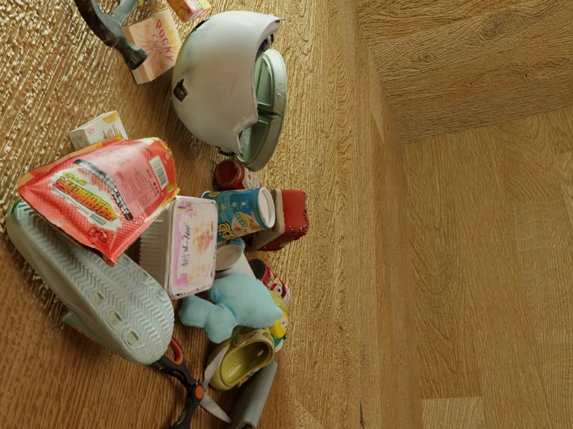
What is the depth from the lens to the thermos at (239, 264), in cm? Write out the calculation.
Opposite edges: (217, 249), (286, 336)
Physical span across the view ~ 19.5 cm
Span in the image = sqrt((286 - 217)**2 + (336 - 249)**2) = 111 px
Focal length ~ 600 px
Depth = focal length * physical span / span in the image = 600 * 19.5 / 111 = 105.4 cm
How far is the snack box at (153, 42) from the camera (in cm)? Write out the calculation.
Opposite edges: (143, 19), (162, 74)
Physical span across the view ~ 9.1 cm
Span in the image = sqrt((162 - 143)**2 + (74 - 19)**2) = 58 px
Depth = focal length * physical span / span in the image = 600 * 9.1 / 58 = 94.1 cm
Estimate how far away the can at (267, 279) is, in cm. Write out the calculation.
Opposite edges: (249, 260), (290, 296)
Physical span across the view ~ 10.7 cm
Span in the image = sqrt((290 - 249)**2 + (296 - 260)**2) = 55 px
Depth = focal length * physical span / span in the image = 600 * 10.7 / 55 = 116.7 cm
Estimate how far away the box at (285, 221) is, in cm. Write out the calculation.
Opposite edges: (246, 235), (303, 235)
Physical span across the view ~ 10.7 cm
Span in the image = 303 - 246 = 57 px
Depth = focal length * physical span / span in the image = 600 * 10.7 / 57 = 112.6 cm
